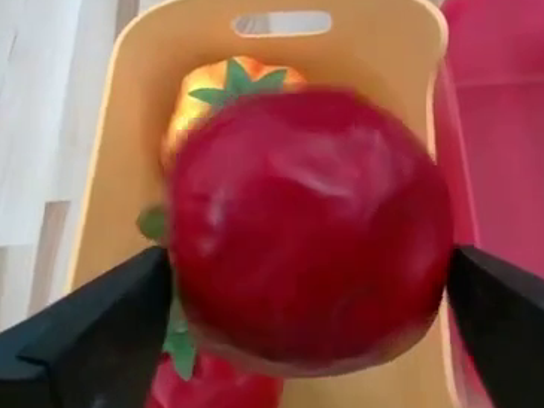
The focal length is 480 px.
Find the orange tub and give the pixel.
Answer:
(124, 109)

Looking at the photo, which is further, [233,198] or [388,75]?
[388,75]

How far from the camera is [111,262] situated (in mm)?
196

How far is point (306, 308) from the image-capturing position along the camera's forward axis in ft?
0.285

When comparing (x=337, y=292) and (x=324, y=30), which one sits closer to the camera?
(x=337, y=292)

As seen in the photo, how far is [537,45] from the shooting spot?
0.239 meters

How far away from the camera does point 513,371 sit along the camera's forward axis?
0.084 m

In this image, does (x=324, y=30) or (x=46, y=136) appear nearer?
(x=324, y=30)

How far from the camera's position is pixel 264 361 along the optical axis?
3.69 inches

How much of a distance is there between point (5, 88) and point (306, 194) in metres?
0.294

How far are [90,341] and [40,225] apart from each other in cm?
22.9

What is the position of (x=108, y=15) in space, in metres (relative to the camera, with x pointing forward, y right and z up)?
(0.316, -0.109, 0.125)

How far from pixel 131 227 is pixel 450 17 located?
6.69 inches

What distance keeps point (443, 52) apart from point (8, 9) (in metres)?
0.296

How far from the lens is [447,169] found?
19.7cm

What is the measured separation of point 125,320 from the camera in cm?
7.8

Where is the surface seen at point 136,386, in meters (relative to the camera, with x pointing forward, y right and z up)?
(0.085, -0.024, -0.032)

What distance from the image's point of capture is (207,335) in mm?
96
